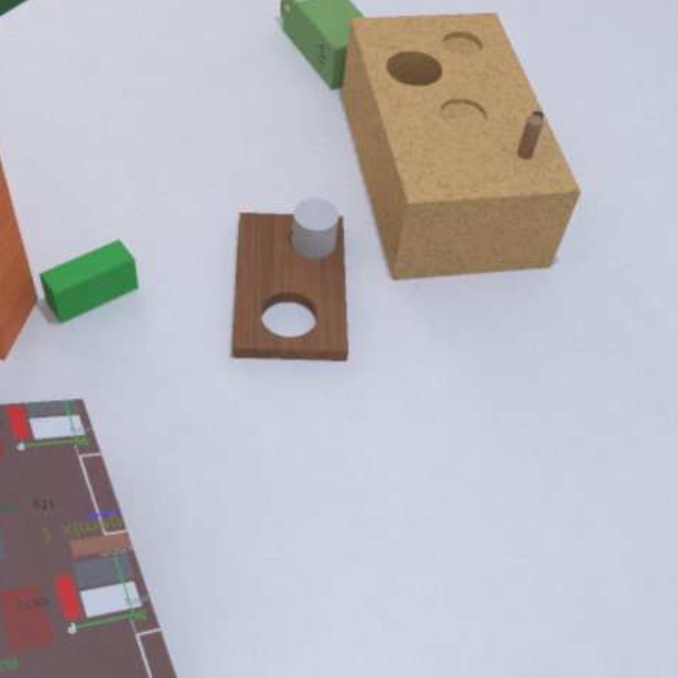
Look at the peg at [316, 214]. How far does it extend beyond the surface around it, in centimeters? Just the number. 2.2
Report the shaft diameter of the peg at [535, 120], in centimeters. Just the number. 0.9
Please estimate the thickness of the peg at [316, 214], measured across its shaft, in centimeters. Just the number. 2.5
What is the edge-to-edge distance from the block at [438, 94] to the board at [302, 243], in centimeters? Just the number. 2.1
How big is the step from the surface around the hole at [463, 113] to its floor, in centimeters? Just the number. 0.3
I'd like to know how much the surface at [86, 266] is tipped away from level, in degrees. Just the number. 0
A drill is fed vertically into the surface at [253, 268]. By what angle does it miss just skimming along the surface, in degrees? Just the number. 90
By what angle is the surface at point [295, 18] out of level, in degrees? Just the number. 90
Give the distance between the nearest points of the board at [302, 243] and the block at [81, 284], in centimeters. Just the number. 5.3
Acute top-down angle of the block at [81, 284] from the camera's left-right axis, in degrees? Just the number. 36
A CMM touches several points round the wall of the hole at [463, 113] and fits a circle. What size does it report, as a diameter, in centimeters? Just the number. 2.7
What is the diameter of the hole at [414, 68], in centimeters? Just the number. 3.3
